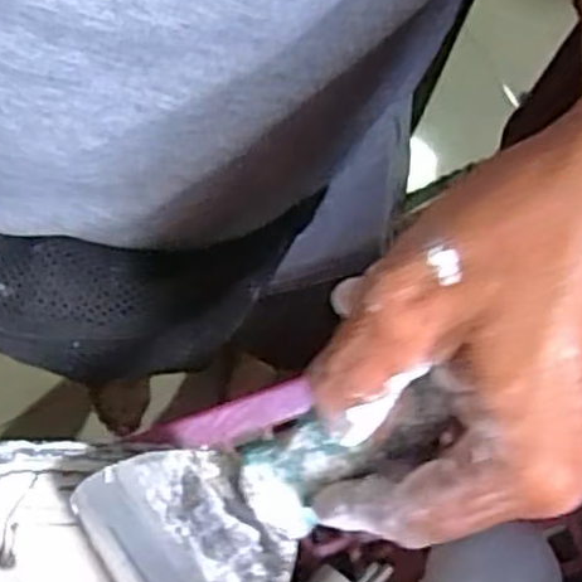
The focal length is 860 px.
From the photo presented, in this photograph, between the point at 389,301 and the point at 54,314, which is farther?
the point at 54,314

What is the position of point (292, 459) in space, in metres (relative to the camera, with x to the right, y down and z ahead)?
(0.000, 0.051, 0.261)

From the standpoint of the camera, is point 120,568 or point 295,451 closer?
point 295,451

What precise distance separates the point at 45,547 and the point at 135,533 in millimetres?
74

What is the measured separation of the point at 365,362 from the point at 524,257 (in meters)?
0.044

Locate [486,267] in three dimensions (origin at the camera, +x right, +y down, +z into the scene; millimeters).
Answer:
(42, -5, 193)

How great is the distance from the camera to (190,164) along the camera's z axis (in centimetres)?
32.5

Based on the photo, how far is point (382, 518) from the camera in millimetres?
228

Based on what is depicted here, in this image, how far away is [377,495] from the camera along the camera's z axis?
0.753ft

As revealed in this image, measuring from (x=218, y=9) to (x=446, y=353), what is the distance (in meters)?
0.128

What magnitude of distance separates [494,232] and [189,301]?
21.8cm

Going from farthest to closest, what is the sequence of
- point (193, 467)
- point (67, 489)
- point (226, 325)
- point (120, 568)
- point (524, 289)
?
1. point (226, 325)
2. point (67, 489)
3. point (120, 568)
4. point (193, 467)
5. point (524, 289)

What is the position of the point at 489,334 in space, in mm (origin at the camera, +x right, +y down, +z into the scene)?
(43, 10, 191)

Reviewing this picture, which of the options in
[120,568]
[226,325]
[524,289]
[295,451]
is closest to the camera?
[524,289]

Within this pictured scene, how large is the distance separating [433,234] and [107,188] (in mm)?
174

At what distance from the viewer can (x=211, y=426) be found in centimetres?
39.8

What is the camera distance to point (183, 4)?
0.859 ft

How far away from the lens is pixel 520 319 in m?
0.189

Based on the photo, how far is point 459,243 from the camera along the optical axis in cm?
19.7

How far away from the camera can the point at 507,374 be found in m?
0.191

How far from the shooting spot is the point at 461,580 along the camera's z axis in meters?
0.355

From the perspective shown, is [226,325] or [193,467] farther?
[226,325]

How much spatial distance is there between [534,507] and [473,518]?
1.5 cm
